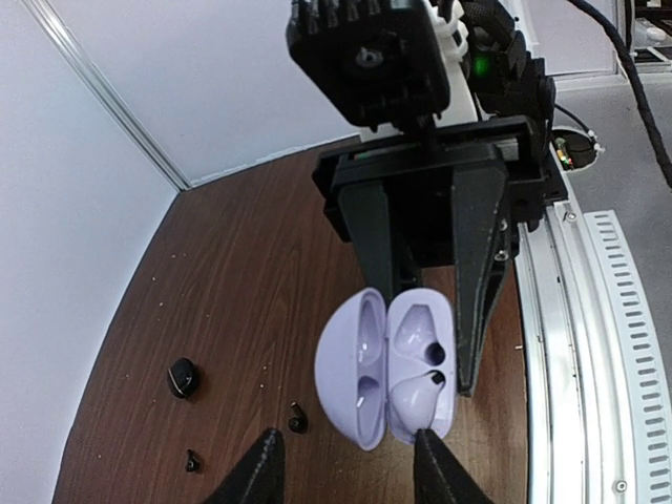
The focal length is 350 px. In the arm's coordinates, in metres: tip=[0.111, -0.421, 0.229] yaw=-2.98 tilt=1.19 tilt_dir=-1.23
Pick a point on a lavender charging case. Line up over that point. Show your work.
Lavender charging case: at (385, 366)
Going straight down, the gripper lands at: (348, 446)
Offset right in the image: about 0.012 m
Offset up in the image: about 0.024 m
Image right, in the arm's axes = (cos(yaw), sin(yaw)) = (cos(-2.98), sin(-2.98)) = (-0.987, -0.161)
Image up, in the arm's axes = (-sin(yaw), cos(yaw)) = (0.161, -0.987)
Move = offset right * image right + offset up * image up = 0.012 * (-0.987, -0.161) + 0.024 * (0.161, -0.987) = (-0.008, -0.026) m
Target = tip + move = (0.111, -0.421) + (-0.008, -0.026) = (0.103, -0.447) m
Length of the move = sqrt((-0.008)^2 + (-0.026)^2) = 0.027 m
Lined up to begin with (within 0.02 m)? 0.027 >= 0.02, so no
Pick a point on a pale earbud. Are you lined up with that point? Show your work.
Pale earbud: at (414, 398)
Going straight down, the gripper lands at: (348, 446)
Offset right in the image: about 0.020 m
Offset up in the image: about 0.012 m
Image right, in the arm's axes = (cos(yaw), sin(yaw)) = (cos(-2.98), sin(-2.98)) = (-0.987, -0.161)
Image up, in the arm's axes = (-sin(yaw), cos(yaw)) = (0.161, -0.987)
Move = offset right * image right + offset up * image up = 0.020 * (-0.987, -0.161) + 0.012 * (0.161, -0.987) = (-0.018, -0.015) m
Target = tip + move = (0.111, -0.421) + (-0.018, -0.015) = (0.093, -0.436) m
Length of the move = sqrt((-0.018)^2 + (-0.015)^2) = 0.023 m
Lined up (within 0.02 m)? 0.023 >= 0.02, so no
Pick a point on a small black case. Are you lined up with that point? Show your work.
Small black case: at (183, 373)
Going straight down, the gripper lands at: (348, 446)
Offset right in the image: about -0.308 m
Offset up in the image: about 0.139 m
Image right, in the arm's axes = (cos(yaw), sin(yaw)) = (cos(-2.98), sin(-2.98)) = (-0.987, -0.161)
Image up, in the arm's axes = (-sin(yaw), cos(yaw)) = (0.161, -0.987)
Move = offset right * image right + offset up * image up = -0.308 * (-0.987, -0.161) + 0.139 * (0.161, -0.987) = (0.326, -0.088) m
Target = tip + move = (0.111, -0.421) + (0.326, -0.088) = (0.437, -0.509) m
Length of the move = sqrt(0.326^2 + (-0.088)^2) = 0.338 m
Lined up (within 0.02 m)? 0.338 >= 0.02, so no
